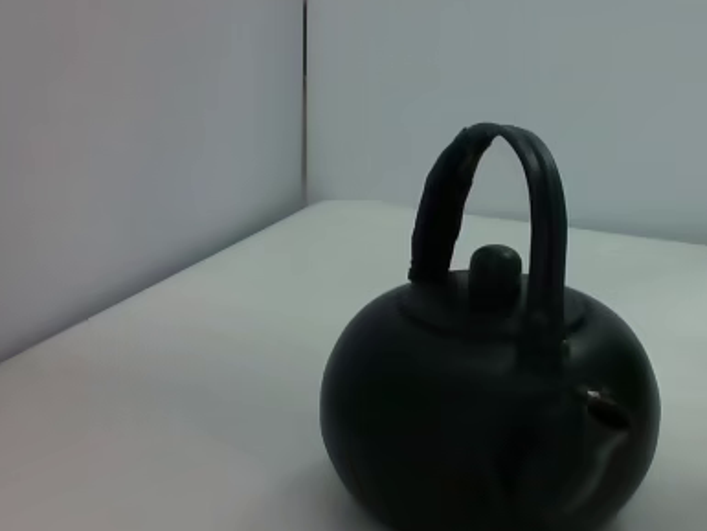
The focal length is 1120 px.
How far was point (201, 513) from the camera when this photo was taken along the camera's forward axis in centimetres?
45.1

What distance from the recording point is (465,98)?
0.885 metres

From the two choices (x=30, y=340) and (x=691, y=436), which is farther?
(x=30, y=340)

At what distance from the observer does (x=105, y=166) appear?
67.3 cm

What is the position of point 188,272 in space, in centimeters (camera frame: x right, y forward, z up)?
(-11.1, 76.3, -0.5)

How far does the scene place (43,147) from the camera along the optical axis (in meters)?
0.617

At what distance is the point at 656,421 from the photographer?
42.8cm

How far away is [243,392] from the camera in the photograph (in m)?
0.567

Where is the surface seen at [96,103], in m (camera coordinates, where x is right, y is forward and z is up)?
(-0.146, 0.657, 0.092)

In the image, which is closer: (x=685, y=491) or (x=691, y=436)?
(x=685, y=491)

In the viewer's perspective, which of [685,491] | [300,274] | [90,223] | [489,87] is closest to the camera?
[685,491]

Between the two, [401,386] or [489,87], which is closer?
[401,386]

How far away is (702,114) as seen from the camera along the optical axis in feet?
2.682

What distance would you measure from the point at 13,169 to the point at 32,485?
0.192m

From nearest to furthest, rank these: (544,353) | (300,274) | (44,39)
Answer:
1. (544,353)
2. (44,39)
3. (300,274)

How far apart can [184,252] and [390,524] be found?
1.273 feet

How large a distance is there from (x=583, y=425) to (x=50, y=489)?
0.735 feet

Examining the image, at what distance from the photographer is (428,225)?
1.406ft

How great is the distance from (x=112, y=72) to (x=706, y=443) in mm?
393

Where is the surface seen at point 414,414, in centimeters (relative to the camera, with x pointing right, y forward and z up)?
(2.1, 39.5, -5.3)

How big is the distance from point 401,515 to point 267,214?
19.73 inches

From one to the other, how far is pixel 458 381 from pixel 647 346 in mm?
275

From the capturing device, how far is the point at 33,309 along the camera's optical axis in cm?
62.9
